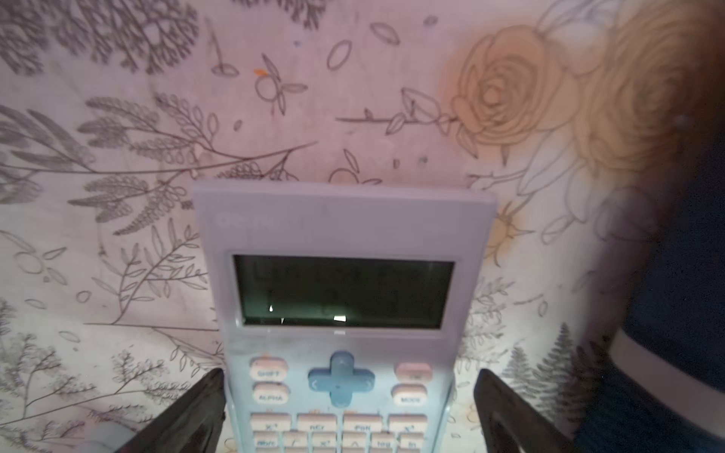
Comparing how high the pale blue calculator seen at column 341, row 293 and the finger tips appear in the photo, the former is higher.
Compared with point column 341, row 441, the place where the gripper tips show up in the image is higher.
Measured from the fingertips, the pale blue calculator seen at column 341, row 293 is 4.1 centimeters away.
